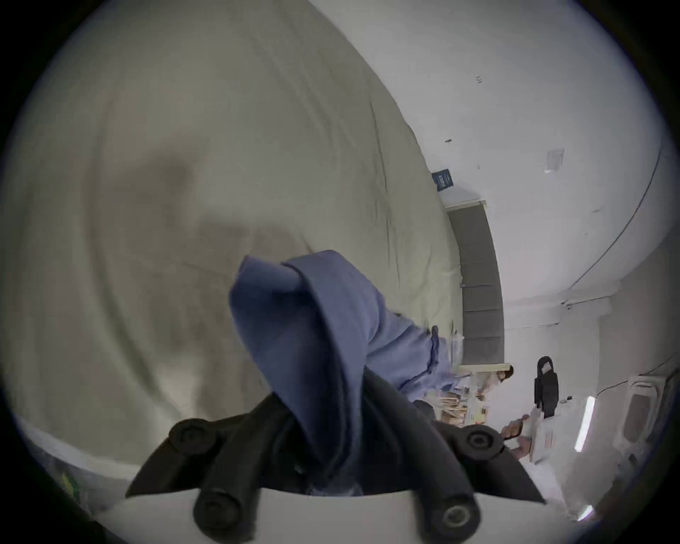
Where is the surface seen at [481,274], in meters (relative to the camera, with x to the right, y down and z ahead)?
(0.906, 0.011, 1.085)

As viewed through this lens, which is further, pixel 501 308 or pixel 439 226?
pixel 501 308

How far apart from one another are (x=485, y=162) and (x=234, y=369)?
154.0 cm

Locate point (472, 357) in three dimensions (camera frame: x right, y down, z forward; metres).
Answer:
(0.789, 0.506, 0.965)

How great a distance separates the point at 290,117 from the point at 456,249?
128.8 centimetres

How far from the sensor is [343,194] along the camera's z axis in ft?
0.721

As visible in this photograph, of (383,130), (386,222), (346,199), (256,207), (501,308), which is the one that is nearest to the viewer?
(256,207)

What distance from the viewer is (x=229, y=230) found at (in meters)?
0.114

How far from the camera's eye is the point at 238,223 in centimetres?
12.0

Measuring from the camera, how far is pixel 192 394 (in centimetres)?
8.2

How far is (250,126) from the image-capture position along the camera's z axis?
0.403 feet

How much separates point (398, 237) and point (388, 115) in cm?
43.0

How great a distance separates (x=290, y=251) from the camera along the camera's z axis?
0.506ft

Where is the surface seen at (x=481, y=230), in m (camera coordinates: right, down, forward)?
(0.997, -0.298, 1.173)

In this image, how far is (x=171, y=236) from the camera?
0.276ft

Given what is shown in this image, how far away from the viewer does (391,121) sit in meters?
0.481

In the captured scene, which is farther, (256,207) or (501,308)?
(501,308)

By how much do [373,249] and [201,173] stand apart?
0.714 feet

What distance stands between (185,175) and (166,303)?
0.075 m

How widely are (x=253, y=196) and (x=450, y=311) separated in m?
0.936

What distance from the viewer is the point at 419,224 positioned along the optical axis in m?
0.501

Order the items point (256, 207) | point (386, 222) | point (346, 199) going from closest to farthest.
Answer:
point (256, 207) < point (346, 199) < point (386, 222)

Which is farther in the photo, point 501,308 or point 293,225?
point 501,308
